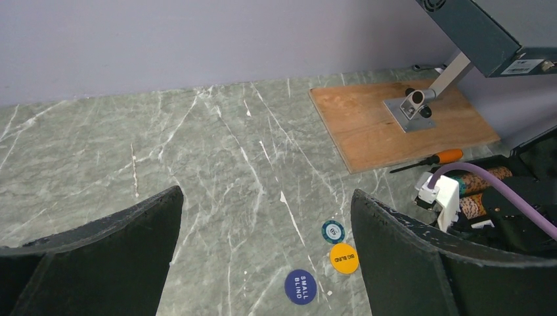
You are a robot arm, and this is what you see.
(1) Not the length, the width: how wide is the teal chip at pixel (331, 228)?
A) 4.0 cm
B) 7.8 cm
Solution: A) 4.0 cm
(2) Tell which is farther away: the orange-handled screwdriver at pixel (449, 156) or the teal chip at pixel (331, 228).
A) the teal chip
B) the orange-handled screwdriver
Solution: B) the orange-handled screwdriver
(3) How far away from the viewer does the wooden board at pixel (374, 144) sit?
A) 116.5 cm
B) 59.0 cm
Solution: B) 59.0 cm
